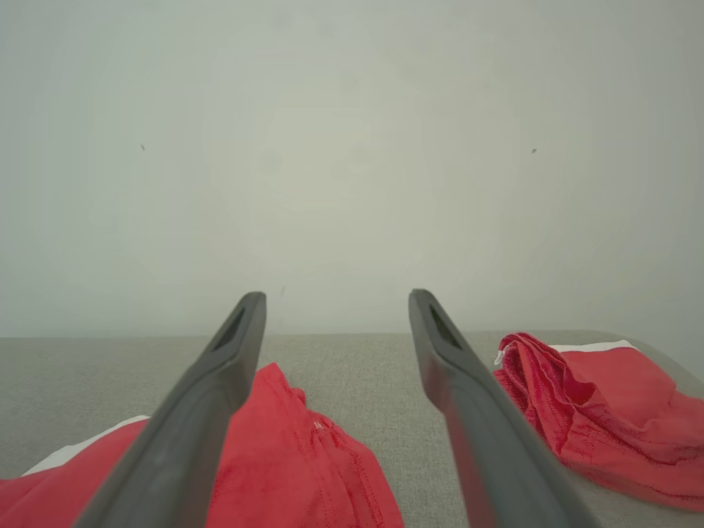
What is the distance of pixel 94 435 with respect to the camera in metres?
0.286

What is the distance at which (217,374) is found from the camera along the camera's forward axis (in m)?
0.077

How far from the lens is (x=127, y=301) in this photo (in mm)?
630

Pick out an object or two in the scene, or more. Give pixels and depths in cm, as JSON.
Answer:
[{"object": "garment", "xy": [306, 455], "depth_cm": 24.0}]

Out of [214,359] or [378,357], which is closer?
[214,359]

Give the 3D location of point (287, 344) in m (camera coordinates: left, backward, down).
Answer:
(0.078, -0.433, 0.098)

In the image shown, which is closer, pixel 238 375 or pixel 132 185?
pixel 238 375

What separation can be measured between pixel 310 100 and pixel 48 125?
41.7cm

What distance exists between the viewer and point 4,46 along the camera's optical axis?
0.524m

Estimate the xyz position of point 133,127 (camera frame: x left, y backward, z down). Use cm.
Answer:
(32.6, -54.1, -20.3)

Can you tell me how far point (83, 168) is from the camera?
0.566m

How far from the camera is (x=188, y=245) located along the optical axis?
586 millimetres

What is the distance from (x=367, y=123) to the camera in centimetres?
50.7

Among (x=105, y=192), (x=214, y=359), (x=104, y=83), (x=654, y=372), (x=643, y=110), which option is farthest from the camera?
(x=105, y=192)

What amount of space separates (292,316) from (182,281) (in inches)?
7.72

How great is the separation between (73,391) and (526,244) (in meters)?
0.593

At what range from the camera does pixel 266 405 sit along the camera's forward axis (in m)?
0.288

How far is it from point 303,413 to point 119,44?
56.4cm
